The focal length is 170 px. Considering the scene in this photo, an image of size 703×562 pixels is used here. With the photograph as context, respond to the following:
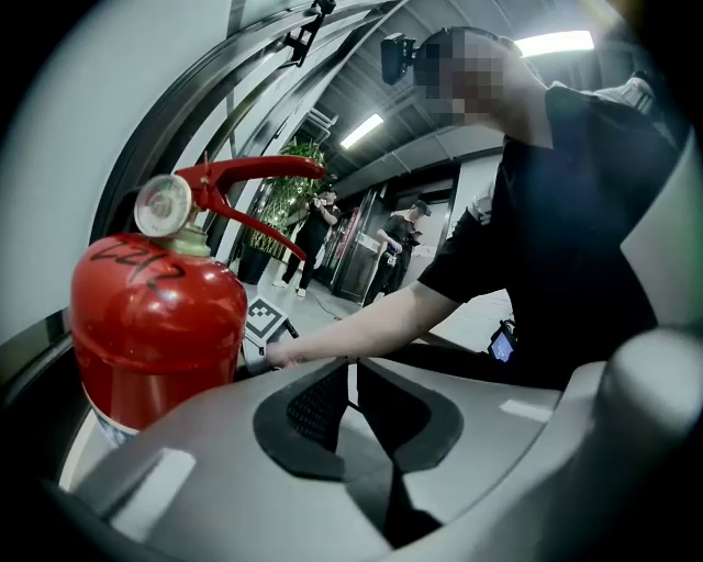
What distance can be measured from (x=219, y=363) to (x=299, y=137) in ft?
14.979

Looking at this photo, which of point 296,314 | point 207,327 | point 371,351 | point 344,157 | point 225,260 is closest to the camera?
point 207,327

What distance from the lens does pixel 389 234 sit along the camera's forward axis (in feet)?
6.218

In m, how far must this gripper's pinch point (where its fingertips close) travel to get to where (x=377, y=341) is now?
0.154

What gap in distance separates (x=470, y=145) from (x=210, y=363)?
133.32 inches

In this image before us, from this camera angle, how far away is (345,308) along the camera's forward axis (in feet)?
7.880

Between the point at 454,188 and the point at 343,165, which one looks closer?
the point at 454,188

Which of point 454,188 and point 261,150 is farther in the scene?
point 454,188

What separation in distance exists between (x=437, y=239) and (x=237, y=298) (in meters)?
3.125

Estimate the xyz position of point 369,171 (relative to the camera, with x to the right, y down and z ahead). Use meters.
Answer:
(0.451, -2.498, 3.452)

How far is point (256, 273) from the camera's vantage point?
170.3cm

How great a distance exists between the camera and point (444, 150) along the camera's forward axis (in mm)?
2162

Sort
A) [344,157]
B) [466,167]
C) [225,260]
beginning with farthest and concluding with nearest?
[344,157] > [466,167] > [225,260]

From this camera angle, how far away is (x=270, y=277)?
2.594m

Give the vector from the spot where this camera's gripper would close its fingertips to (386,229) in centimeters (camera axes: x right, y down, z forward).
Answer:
(42.2, -64.3, 181.1)

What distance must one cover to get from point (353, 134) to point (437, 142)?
1558 millimetres

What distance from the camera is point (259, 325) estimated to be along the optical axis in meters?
0.218

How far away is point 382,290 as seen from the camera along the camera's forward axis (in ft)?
6.479

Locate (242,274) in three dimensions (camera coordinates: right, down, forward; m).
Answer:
(-1.193, -0.045, 1.649)

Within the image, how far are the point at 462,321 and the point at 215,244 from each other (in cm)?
269.3

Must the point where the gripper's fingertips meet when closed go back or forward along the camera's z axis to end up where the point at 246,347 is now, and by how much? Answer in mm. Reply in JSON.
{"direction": "forward", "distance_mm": 82}

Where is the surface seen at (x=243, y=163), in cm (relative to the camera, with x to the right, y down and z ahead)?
(-6.7, -7.3, 8.1)

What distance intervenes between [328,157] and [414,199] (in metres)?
2.440

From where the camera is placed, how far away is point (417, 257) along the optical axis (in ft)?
9.590

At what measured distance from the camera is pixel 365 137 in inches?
110.74

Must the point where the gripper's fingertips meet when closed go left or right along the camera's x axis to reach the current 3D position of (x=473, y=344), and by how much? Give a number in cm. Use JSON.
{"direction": "right", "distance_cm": 154.1}
